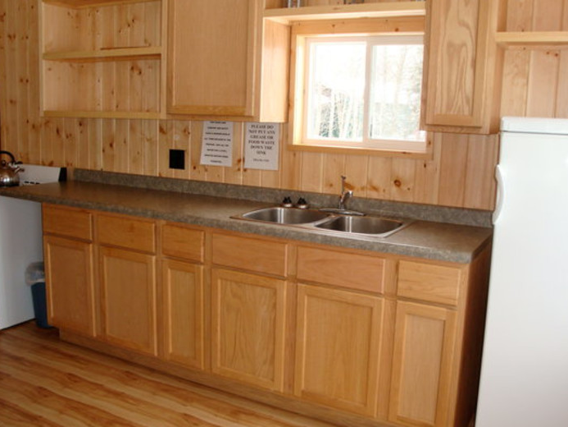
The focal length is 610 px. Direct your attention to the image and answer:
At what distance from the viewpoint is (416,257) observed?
2.36m

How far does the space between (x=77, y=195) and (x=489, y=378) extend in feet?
7.76

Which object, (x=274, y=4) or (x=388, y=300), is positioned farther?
(x=274, y=4)

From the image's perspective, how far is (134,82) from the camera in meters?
3.76

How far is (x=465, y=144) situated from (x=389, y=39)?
0.66 m

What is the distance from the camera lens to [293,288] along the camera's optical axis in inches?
105

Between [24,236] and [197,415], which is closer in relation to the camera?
[197,415]

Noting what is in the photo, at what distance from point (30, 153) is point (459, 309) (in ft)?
10.7

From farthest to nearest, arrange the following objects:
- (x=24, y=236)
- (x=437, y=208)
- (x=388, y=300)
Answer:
(x=24, y=236) > (x=437, y=208) > (x=388, y=300)

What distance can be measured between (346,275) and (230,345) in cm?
74

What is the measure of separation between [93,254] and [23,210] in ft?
2.61

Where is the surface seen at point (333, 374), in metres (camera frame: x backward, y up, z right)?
(-2.65, -0.70, 0.22)

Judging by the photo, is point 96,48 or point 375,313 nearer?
point 375,313

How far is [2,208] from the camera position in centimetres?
366

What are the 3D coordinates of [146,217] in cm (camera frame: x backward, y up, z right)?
(-305, -2, -69)

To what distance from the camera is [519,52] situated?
263cm

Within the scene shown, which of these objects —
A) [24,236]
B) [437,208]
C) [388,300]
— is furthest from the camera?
[24,236]

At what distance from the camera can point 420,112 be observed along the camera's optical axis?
9.27 feet

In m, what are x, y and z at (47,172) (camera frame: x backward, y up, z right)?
(-4.11, 0.27, -1.59)

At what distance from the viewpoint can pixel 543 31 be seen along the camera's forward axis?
2.47m

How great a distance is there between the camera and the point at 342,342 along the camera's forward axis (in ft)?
8.52

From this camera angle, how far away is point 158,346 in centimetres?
315

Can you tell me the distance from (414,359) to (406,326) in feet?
0.46
